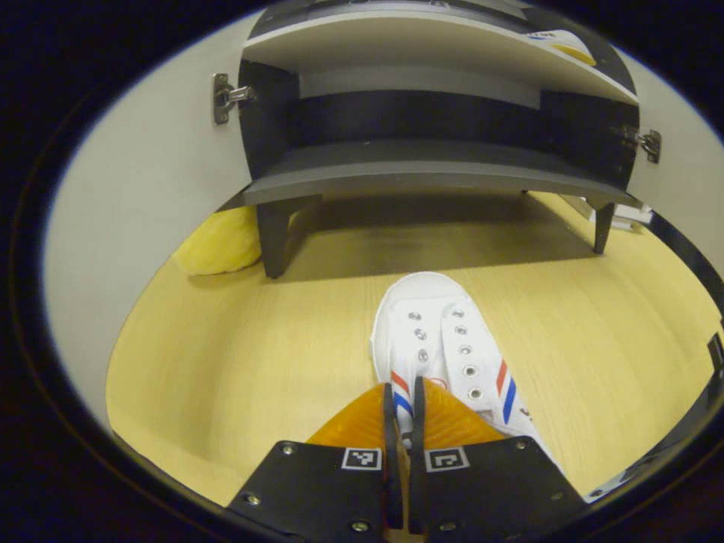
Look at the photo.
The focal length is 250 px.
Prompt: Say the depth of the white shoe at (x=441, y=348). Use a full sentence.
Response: The camera is separated from the white shoe at (x=441, y=348) by 13.6 centimeters.

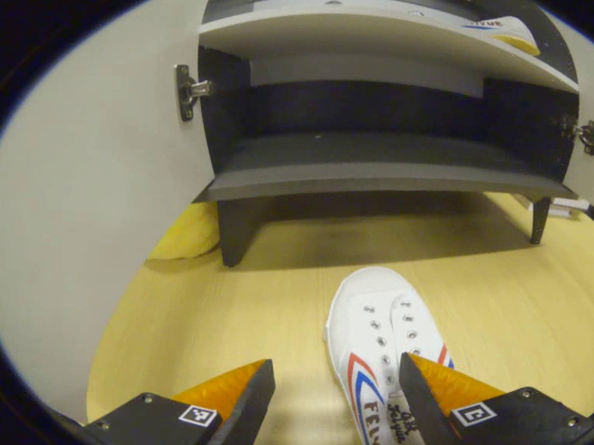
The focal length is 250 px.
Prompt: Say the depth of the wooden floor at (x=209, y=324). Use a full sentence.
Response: The camera is separated from the wooden floor at (x=209, y=324) by 20.3 centimeters.

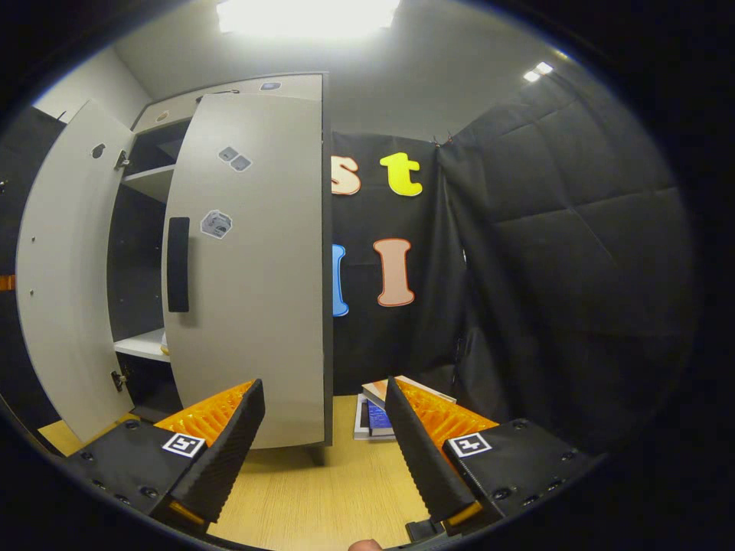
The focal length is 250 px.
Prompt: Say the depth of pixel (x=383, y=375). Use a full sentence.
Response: The camera is separated from pixel (x=383, y=375) by 97.9 centimeters.

